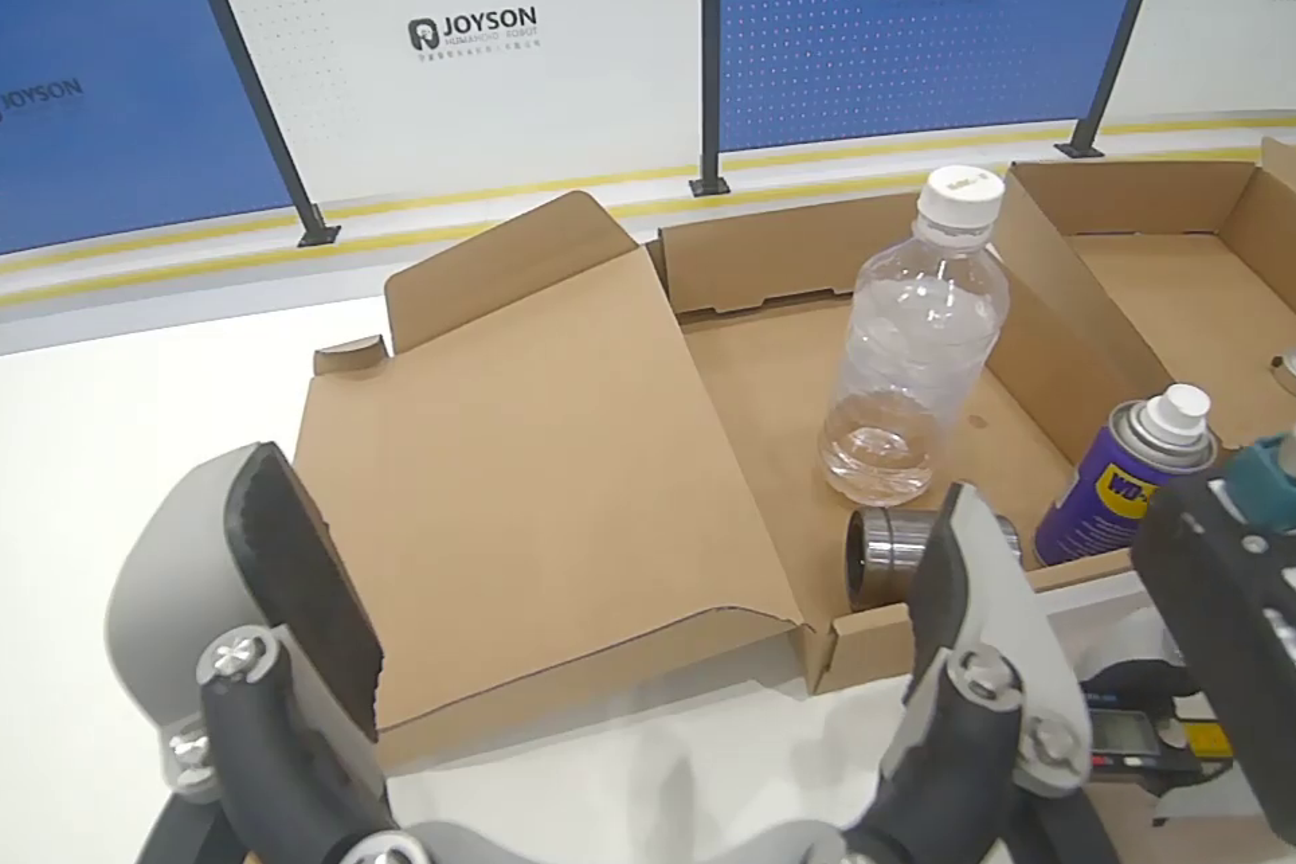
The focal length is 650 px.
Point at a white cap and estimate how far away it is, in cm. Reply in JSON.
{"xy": [962, 195], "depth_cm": 24.6}
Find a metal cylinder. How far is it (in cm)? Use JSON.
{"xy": [884, 540], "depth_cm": 29.7}
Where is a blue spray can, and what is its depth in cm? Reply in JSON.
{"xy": [1152, 441], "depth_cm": 26.4}
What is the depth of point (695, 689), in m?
0.310
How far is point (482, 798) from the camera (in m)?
0.284
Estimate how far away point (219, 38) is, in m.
1.862
